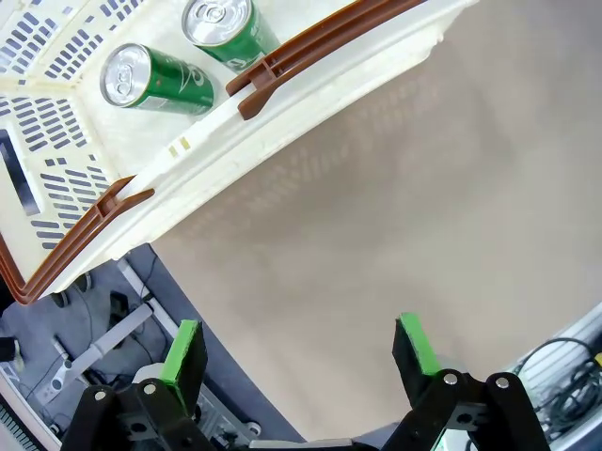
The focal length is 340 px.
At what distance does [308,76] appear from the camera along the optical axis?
5.95 inches

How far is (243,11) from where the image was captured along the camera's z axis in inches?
7.50

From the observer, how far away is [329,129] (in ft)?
1.077

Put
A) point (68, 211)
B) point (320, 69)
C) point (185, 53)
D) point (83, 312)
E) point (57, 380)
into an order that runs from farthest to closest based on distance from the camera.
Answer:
1. point (83, 312)
2. point (57, 380)
3. point (185, 53)
4. point (68, 211)
5. point (320, 69)

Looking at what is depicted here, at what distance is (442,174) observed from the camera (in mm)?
320

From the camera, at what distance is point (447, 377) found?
0.304 feet

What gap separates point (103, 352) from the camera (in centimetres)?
107.2

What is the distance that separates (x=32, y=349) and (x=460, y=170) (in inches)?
105.23

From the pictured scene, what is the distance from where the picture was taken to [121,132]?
363 mm

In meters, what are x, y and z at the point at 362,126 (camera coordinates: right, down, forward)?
(0.062, -0.104, 0.323)

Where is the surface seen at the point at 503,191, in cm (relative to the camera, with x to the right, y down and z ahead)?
(21.4, -4.2, 31.3)

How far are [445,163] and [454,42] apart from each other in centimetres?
12.8

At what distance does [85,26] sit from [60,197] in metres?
0.192

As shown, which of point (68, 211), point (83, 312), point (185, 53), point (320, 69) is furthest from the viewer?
point (83, 312)

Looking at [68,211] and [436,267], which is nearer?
[68,211]

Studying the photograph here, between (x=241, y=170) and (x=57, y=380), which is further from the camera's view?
(x=57, y=380)

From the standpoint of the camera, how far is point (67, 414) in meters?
1.868

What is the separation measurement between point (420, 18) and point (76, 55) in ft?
1.250

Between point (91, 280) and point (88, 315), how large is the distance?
0.752 ft

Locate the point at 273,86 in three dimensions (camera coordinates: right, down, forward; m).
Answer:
(-0.011, -0.062, 0.137)

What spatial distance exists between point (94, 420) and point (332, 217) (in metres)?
0.298

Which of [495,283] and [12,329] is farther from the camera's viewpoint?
[12,329]

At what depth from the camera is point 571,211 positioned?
0.301 metres
